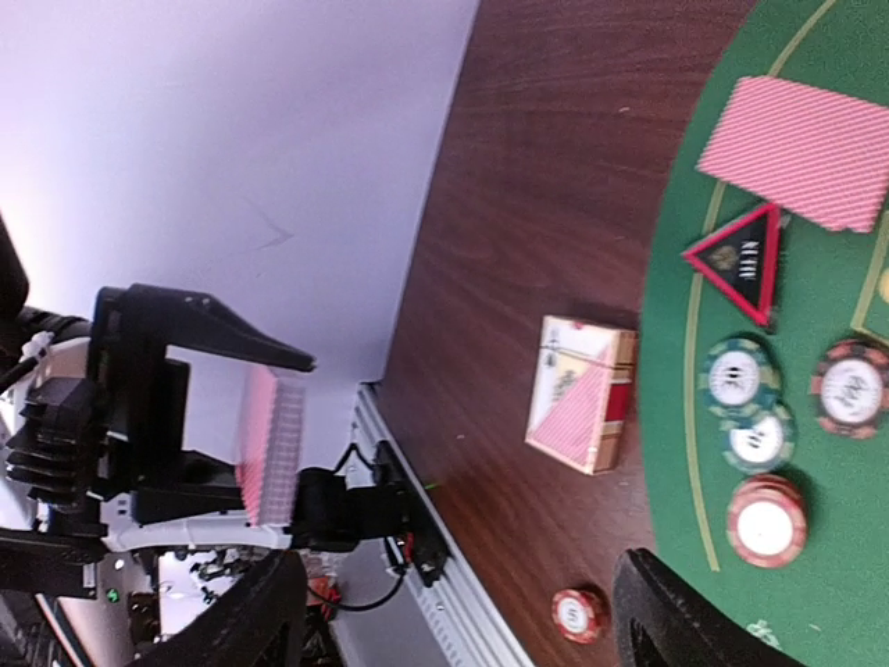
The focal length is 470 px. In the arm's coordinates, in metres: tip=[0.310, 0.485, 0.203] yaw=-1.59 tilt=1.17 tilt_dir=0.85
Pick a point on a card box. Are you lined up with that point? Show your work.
Card box: pixel (584, 393)
Going straight down, the gripper lands at: (782, 485)
Error right in the image ≈ -0.122 m
Error up in the image ≈ 0.056 m
Image right, in the arm's axes = (cos(yaw), sin(yaw)) = (cos(-1.59), sin(-1.59)) = (-0.019, -1.000)
Image up, in the arm's axes = (-sin(yaw), cos(yaw)) = (1.000, -0.019)
Move = error right · image right + error up · image up = -0.122 · (-0.019, -1.000) + 0.056 · (1.000, -0.019) = (0.058, 0.121) m
Goal = tip + move = (0.310, 0.485) + (0.058, 0.121) = (0.368, 0.606) m
Distance to move = √(0.058² + 0.121²) = 0.134 m
Lined up (within 0.02 m)? 0.134 ≥ 0.02, so no
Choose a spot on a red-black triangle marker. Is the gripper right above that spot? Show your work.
Red-black triangle marker: pixel (736, 256)
Going straight down, the gripper lands at: (782, 485)
Error right in the image ≈ -0.010 m
Error up in the image ≈ 0.111 m
Image right, in the arm's axes = (cos(yaw), sin(yaw)) = (cos(-1.59), sin(-1.59)) = (-0.019, -1.000)
Image up, in the arm's axes = (-sin(yaw), cos(yaw)) = (1.000, -0.019)
Move = error right · image right + error up · image up = -0.010 · (-0.019, -1.000) + 0.111 · (1.000, -0.019) = (0.111, 0.008) m
Goal = tip + move = (0.310, 0.485) + (0.111, 0.008) = (0.421, 0.493) m
Distance to move = √(0.111² + 0.008²) = 0.111 m
Lined up (within 0.02 m)? 0.111 ≥ 0.02, so no
